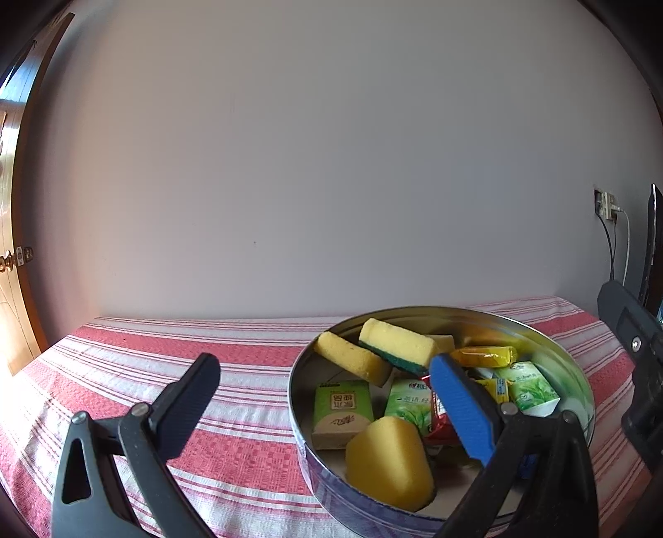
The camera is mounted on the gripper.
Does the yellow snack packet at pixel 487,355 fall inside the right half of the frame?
yes
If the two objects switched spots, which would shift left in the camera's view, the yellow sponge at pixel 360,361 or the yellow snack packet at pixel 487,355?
the yellow snack packet
